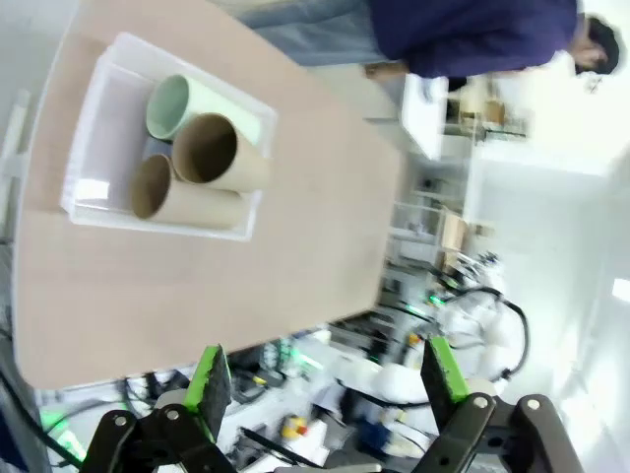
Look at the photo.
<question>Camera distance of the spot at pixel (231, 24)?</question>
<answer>~50.3 cm</answer>
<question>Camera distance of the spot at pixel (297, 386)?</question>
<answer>~117.1 cm</answer>
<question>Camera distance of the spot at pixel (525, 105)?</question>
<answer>~416.7 cm</answer>
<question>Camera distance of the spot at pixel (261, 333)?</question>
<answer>~74.1 cm</answer>
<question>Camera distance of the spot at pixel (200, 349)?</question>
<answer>~58.9 cm</answer>
